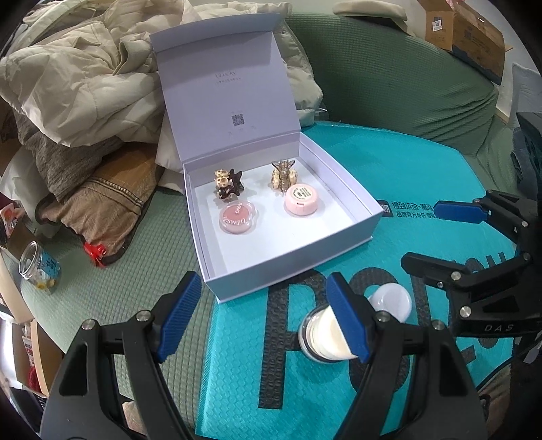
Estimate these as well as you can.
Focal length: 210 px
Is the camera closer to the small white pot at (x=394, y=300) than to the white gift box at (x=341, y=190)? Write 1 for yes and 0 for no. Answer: 1
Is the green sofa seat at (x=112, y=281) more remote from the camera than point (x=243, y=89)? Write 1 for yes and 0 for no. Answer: 0
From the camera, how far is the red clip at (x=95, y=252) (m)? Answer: Roughly 0.251 meters from the viewpoint.
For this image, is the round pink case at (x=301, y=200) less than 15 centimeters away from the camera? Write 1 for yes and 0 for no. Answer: 0
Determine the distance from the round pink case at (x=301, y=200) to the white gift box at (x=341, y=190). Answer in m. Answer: Around 0.068 meters.
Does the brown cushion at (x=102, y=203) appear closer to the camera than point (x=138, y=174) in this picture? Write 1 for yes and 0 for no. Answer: 1
